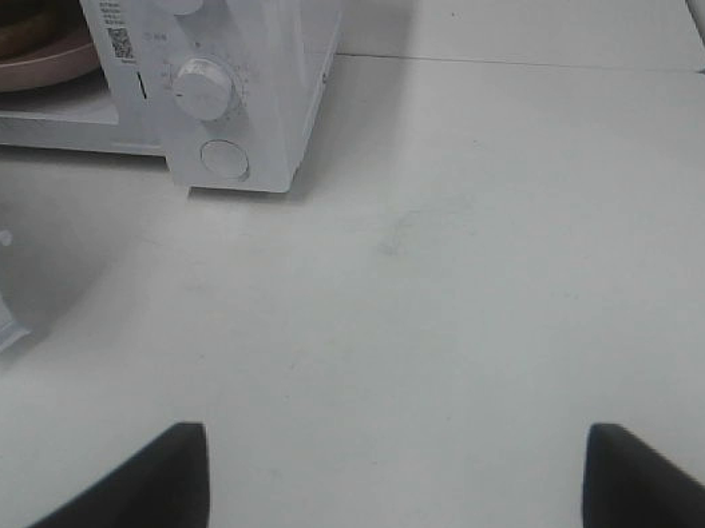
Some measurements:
Query: Based on this wrist cam shot, is the microwave at (258,80) left of where the TCP is now?
a: No
b: Yes
Result: b
Query: Find the distance between the microwave at (258,80) and the camera.
a: 45 centimeters
b: 73 centimeters
Result: a
Query: Need the vertical delta between the gripper's pointing axis and the microwave at (258,80) in end-effector coordinates.
a: 5 centimeters up
b: 5 centimeters down
Result: a
